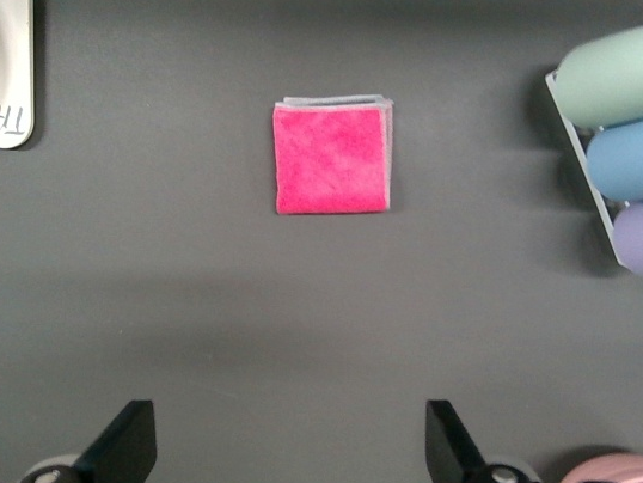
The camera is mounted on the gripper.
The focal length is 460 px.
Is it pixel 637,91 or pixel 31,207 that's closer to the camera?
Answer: Pixel 637,91.
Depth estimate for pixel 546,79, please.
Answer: 476 mm.
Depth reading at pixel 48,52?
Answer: 500 mm.
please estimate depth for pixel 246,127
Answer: 505 mm.
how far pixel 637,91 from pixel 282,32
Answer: 328 mm.
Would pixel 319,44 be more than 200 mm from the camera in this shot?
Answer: Yes.
